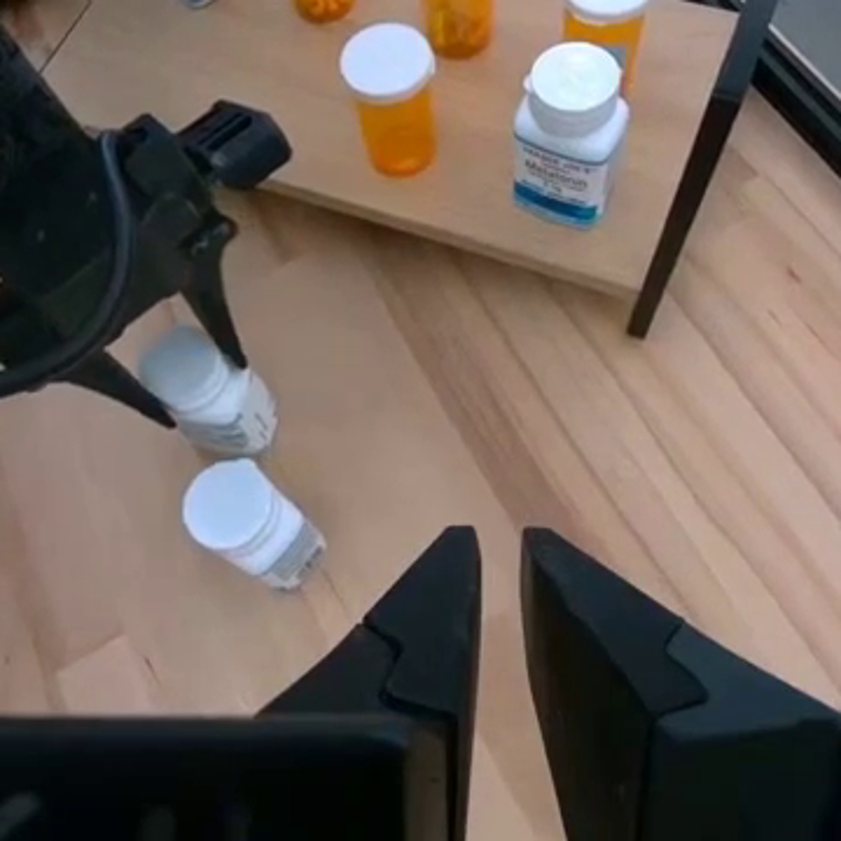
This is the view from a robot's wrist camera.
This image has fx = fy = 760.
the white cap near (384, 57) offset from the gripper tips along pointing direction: 311 millimetres
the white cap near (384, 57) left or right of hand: left
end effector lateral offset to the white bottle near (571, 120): right by 50 millimetres
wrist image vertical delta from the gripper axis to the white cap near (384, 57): up by 93 millimetres
